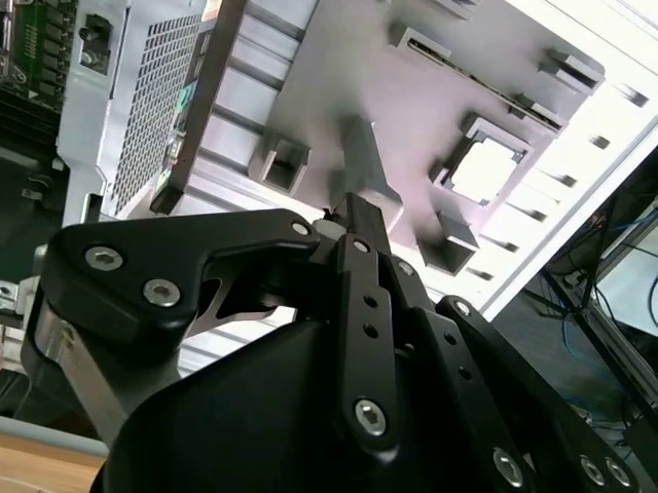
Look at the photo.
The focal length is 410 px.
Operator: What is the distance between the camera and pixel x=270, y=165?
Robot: 310mm
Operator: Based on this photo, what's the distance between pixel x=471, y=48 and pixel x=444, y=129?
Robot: 62mm
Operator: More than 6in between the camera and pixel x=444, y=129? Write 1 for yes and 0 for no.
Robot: 1
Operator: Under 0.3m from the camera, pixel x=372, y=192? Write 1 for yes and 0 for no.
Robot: 1
